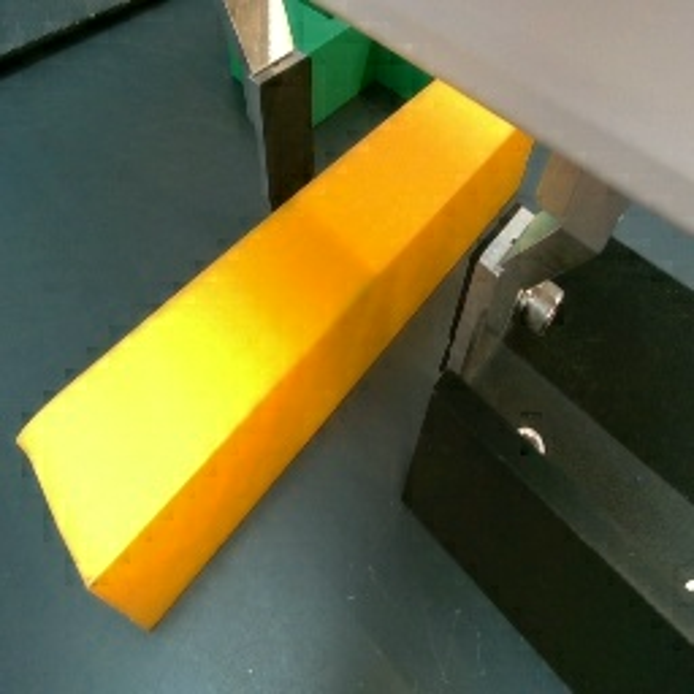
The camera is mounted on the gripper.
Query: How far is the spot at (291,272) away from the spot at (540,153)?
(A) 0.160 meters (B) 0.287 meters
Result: A
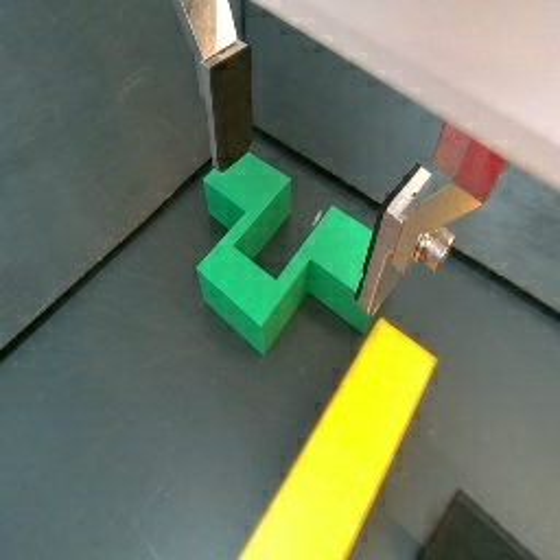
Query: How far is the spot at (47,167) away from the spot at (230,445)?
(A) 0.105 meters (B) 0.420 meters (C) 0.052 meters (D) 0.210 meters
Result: D
